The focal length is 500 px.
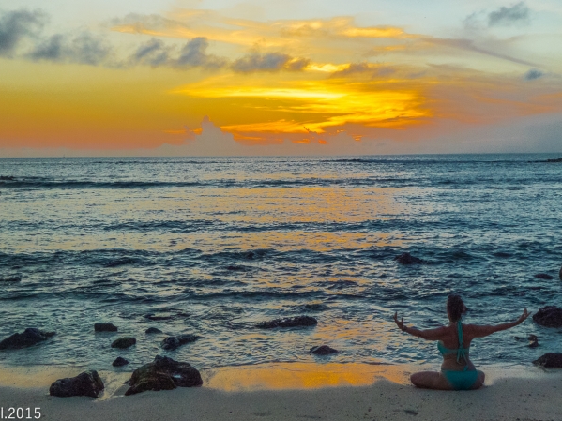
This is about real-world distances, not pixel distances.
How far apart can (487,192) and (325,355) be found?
133 feet

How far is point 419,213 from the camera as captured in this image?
1202 inches

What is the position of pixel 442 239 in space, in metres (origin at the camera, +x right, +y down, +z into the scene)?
(7.04, 1.27, 21.45)

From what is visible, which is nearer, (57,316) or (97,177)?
(57,316)

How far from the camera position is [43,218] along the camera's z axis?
2952 cm

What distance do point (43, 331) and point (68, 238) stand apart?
13.3m

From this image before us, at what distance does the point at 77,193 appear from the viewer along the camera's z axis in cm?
4852

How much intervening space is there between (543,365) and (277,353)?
14.5 ft

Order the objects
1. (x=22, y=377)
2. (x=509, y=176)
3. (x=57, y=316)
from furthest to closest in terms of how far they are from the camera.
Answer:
(x=509, y=176)
(x=57, y=316)
(x=22, y=377)

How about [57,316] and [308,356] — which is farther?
[57,316]

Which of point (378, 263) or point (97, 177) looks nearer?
point (378, 263)

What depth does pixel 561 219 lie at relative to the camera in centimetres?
2641

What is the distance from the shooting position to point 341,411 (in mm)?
6403

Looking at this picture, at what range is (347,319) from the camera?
10951mm

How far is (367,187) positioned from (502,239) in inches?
1321

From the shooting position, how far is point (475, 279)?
1444 centimetres

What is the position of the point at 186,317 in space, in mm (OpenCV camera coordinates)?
(-2109, 2392, 11323)

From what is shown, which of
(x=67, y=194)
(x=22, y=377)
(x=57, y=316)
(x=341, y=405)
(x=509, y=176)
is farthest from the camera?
(x=509, y=176)

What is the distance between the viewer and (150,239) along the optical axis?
22.2m

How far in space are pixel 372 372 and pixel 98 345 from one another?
5156 millimetres

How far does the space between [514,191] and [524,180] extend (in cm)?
1738

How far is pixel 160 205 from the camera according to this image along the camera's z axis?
3632cm

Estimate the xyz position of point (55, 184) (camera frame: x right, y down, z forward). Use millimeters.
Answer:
(-26181, -3063, 59900)
